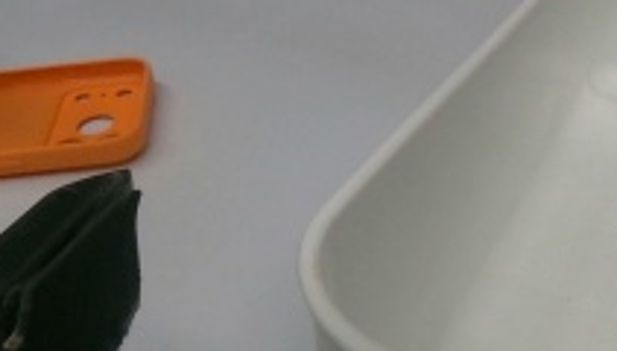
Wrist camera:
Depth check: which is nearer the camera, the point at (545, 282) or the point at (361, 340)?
the point at (361, 340)

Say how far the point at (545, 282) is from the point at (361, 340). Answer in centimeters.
15.0 cm

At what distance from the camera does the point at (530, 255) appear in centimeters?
22.2 cm

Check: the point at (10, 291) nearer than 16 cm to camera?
yes

